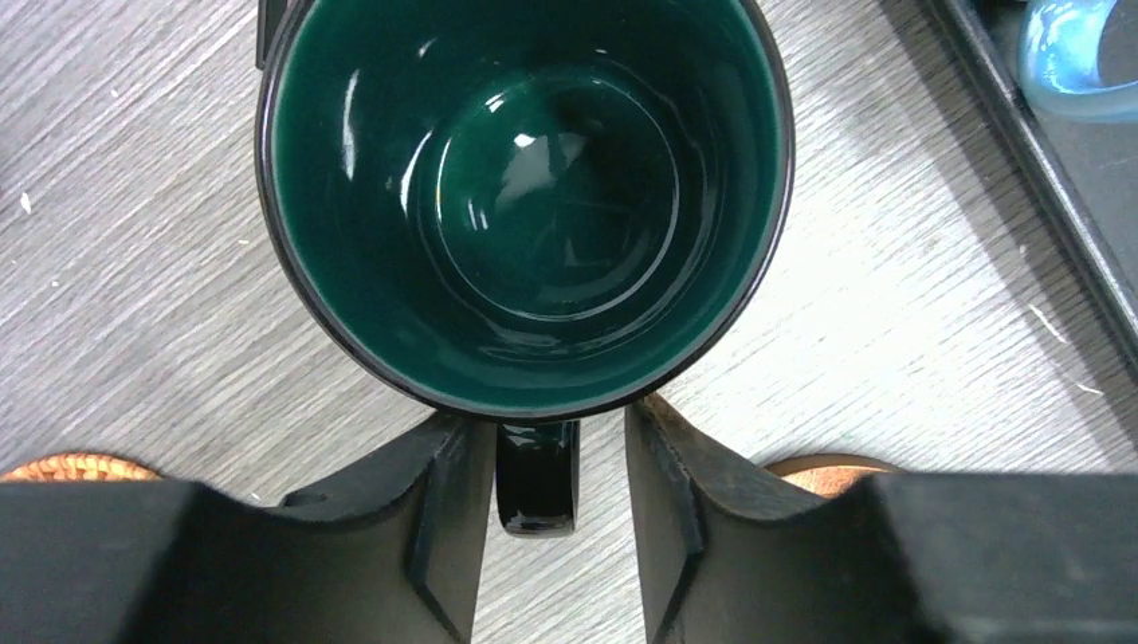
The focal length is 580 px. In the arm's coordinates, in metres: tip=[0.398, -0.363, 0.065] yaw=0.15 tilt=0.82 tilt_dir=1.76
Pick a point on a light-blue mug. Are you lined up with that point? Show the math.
Light-blue mug: at (1064, 90)
Going straight down, the gripper lands at: (558, 395)
Gap right in the image ≈ 0.125 m
Gap up in the image ≈ 0.076 m
Image right, in the arm's axes = (cos(yaw), sin(yaw)) = (cos(0.15), sin(0.15)) = (0.989, 0.149)
Image up, in the arm's axes = (-sin(yaw), cos(yaw)) = (-0.149, 0.989)
Move = gap right × image right + gap up × image up = 0.125 × (0.989, 0.149) + 0.076 × (-0.149, 0.989) = (0.112, 0.094) m
New position = tip + move = (0.398, -0.363) + (0.112, 0.094) = (0.510, -0.269) m
Distance to move = √(0.112² + 0.094²) = 0.146 m
Lined up (within 0.02 m)? 0.146 ≥ 0.02, so no
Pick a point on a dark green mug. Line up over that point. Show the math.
Dark green mug: at (528, 153)
Going straight down, the gripper lands at: (558, 395)
Gap right in the image ≈ -0.007 m
Gap up in the image ≈ 0.061 m
Image right, in the arm's axes = (cos(yaw), sin(yaw)) = (cos(0.15), sin(0.15)) = (0.989, 0.149)
Image up, in the arm's axes = (-sin(yaw), cos(yaw)) = (-0.149, 0.989)
Move = gap right × image right + gap up × image up = -0.007 × (0.989, 0.149) + 0.061 × (-0.149, 0.989) = (-0.016, 0.059) m
New position = tip + move = (0.398, -0.363) + (-0.016, 0.059) = (0.382, -0.304) m
Distance to move = √((-0.016)² + 0.059²) = 0.061 m
Lined up before the move (within 0.02 m)? 0.061 ≥ 0.02, so no
